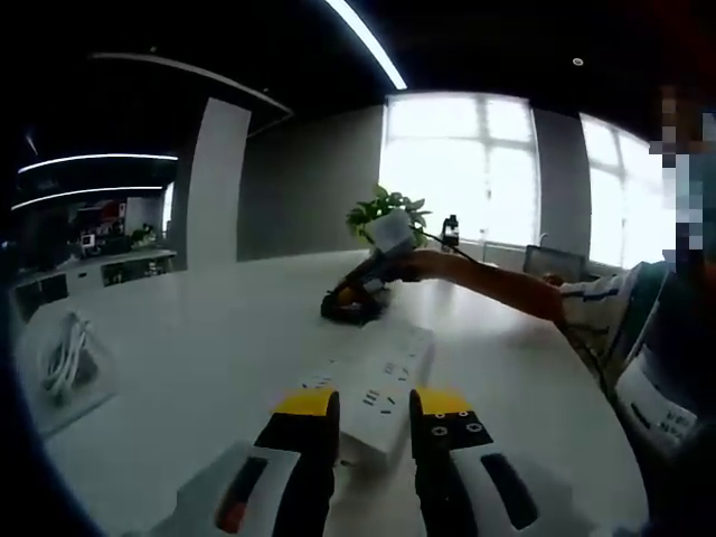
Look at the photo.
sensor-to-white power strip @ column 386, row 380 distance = 0.6 ft
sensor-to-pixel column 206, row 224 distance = 7.1 ft
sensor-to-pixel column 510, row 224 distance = 6.5 ft
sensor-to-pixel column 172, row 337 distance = 0.8 ft
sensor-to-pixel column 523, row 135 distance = 5.7 ft
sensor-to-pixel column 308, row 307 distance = 1.4 ft
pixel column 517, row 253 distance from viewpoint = 6.5 ft
